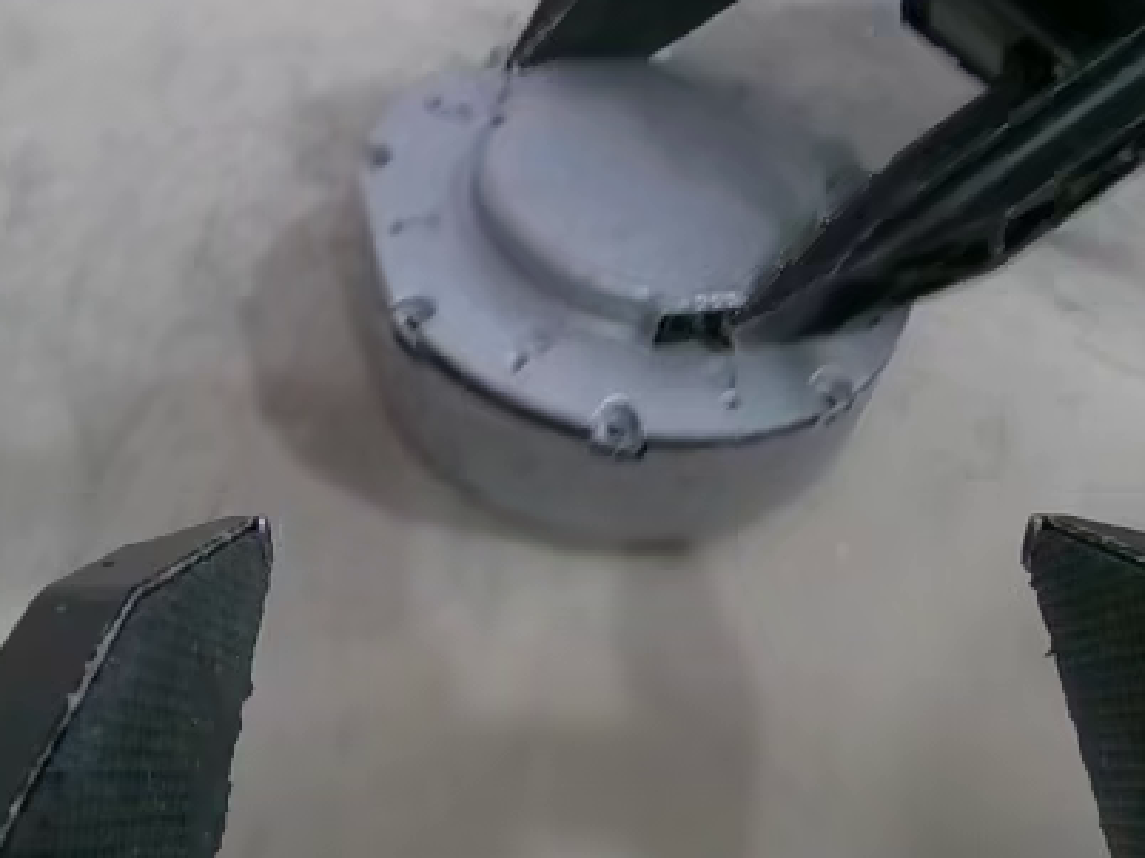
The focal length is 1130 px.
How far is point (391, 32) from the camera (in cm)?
25.8
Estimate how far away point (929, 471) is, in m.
0.196
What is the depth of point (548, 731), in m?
0.159
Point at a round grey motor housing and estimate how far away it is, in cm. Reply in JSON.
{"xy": [568, 203], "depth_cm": 16.6}
